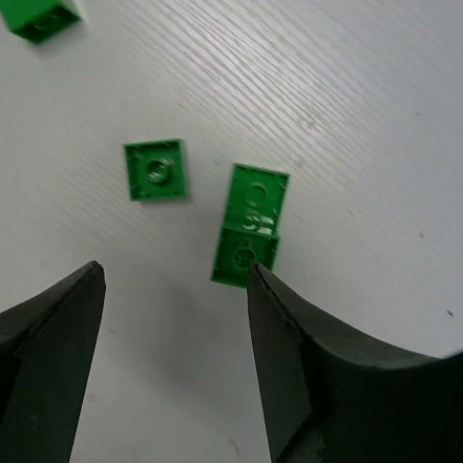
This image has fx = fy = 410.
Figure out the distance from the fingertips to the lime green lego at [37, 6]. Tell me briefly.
Looks like 15.7cm.
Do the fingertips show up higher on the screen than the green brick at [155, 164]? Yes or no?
No.
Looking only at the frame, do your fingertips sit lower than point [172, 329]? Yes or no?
No.
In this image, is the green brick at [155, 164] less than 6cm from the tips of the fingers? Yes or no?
no
